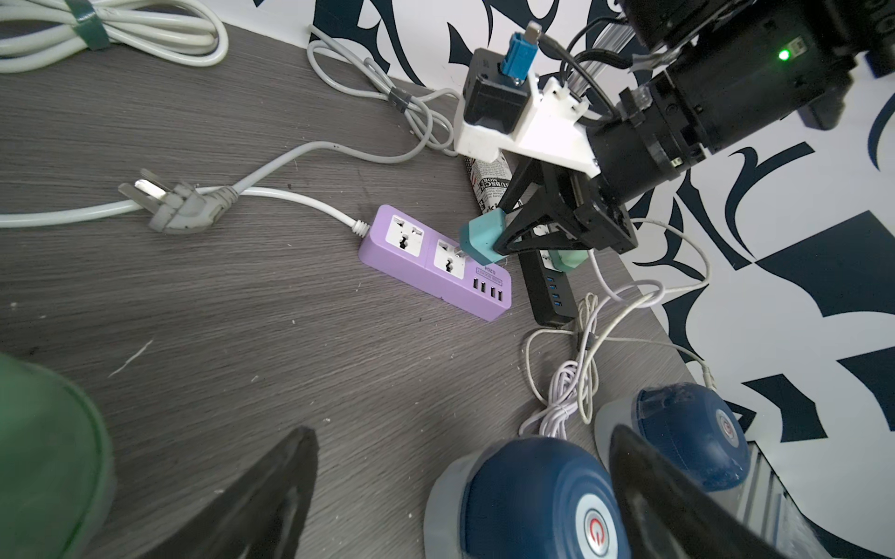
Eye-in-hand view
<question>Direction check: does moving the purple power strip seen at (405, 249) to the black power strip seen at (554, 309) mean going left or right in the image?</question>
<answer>right</answer>
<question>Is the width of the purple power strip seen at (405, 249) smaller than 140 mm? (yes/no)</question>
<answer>Yes</answer>
